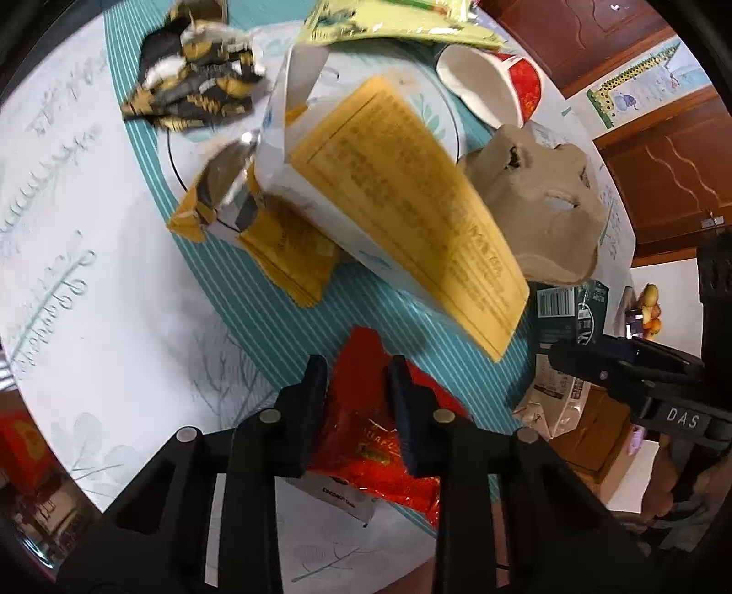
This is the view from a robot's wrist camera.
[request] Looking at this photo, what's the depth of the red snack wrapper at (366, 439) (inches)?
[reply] 3.7 in
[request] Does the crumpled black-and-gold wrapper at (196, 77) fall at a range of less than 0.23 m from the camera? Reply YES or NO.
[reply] YES
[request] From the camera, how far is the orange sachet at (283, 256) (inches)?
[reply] 4.2 in
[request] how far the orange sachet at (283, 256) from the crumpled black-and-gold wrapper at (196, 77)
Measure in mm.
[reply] 107 mm
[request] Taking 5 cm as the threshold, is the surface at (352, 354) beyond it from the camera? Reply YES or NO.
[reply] YES
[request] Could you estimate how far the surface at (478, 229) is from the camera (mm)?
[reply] 91 mm
